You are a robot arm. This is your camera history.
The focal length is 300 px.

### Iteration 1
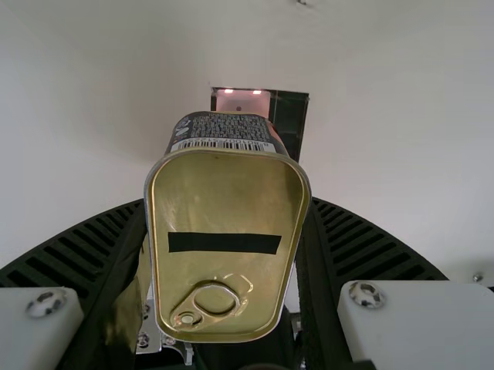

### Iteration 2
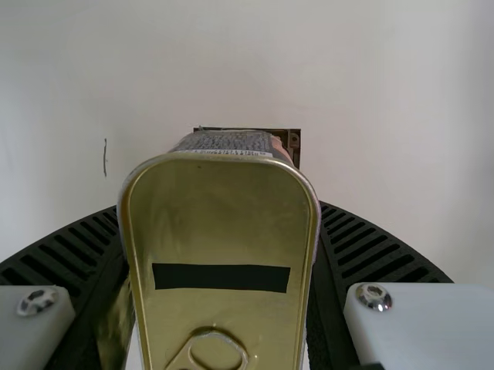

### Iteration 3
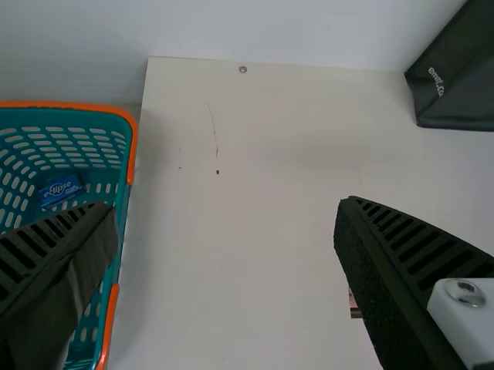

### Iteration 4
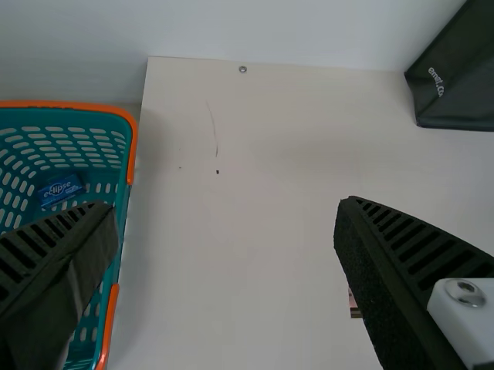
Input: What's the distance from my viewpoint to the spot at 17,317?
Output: It's roughly 6.3 cm from the lens.
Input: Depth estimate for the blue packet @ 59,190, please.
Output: 55.2 cm from the camera.
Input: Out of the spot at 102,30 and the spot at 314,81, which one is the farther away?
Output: My answer is the spot at 314,81.
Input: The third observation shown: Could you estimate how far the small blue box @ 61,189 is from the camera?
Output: It's 55.3 cm away.
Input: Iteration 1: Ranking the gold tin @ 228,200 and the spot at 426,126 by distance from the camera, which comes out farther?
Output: That's the spot at 426,126.
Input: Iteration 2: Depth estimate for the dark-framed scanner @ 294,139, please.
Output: The dark-framed scanner @ 294,139 sits about 16.0 cm away.
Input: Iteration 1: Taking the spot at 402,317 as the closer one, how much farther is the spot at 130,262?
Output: Just about 3.0 cm.
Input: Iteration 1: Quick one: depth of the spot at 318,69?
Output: 20.9 cm from the camera.
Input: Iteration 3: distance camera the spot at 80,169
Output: Maybe 57.8 cm.
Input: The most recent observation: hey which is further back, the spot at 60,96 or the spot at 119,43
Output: The spot at 60,96 is the more distant one.
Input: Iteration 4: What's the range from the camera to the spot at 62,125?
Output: Approximately 46.4 cm.
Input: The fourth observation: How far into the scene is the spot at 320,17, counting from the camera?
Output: 49.8 cm.
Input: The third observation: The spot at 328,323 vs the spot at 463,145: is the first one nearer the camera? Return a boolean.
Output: true
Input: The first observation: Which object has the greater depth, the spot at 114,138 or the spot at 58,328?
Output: That would be the spot at 114,138.
